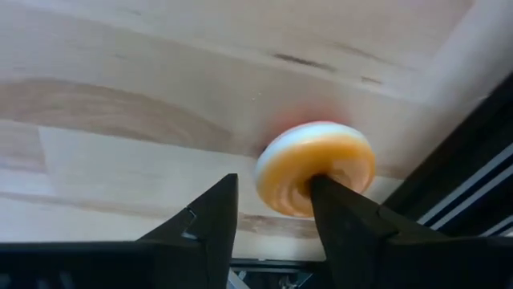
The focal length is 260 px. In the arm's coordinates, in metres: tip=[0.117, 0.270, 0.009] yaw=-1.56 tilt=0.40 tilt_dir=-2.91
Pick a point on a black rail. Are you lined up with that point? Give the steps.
Black rail: pixel (473, 160)
Going straight down, the gripper lands at: (280, 187)
Error right in the image ≈ 0.098 m
Error up in the image ≈ -0.004 m
Image right, in the arm's axes = (cos(yaw), sin(yaw)) = (cos(-1.56), sin(-1.56)) = (0.011, -1.000)
Image up, in the arm's axes = (-sin(yaw), cos(yaw)) = (1.000, 0.011)
Move = error right × image right + error up × image up = 0.098 × (0.011, -1.000) + (-0.004) × (1.000, 0.011) = (-0.003, -0.098) m
Target = tip + move = (0.117, 0.270) + (-0.003, -0.098) = (0.114, 0.172) m
Distance to move = √((-0.003)² + (-0.098)²) = 0.098 m
Lined up (within 0.02 m)? 0.098 ≥ 0.02, so no
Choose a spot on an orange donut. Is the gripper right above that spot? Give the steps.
Orange donut: pixel (321, 164)
Going straight down, the gripper lands at: (280, 187)
Error right in the image ≈ 0.015 m
Error up in the image ≈ 0.014 m
Image right, in the arm's axes = (cos(yaw), sin(yaw)) = (cos(-1.56), sin(-1.56)) = (0.011, -1.000)
Image up, in the arm's axes = (-sin(yaw), cos(yaw)) = (1.000, 0.011)
Move = error right × image right + error up × image up = 0.015 × (0.011, -1.000) + 0.014 × (1.000, 0.011) = (0.014, -0.015) m
Target = tip + move = (0.117, 0.270) + (0.014, -0.015) = (0.131, 0.255) m
Distance to move = √(0.014² + (-0.015)²) = 0.021 m
Lined up (within 0.02 m)? 0.021 ≥ 0.02, so no
